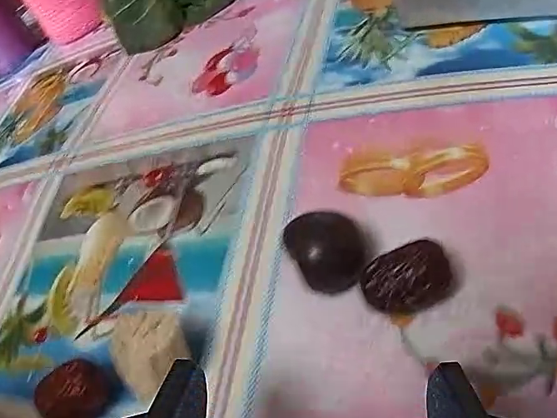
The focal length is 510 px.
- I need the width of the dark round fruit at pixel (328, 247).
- 2.2 cm
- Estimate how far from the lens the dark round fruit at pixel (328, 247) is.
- 15.2 cm
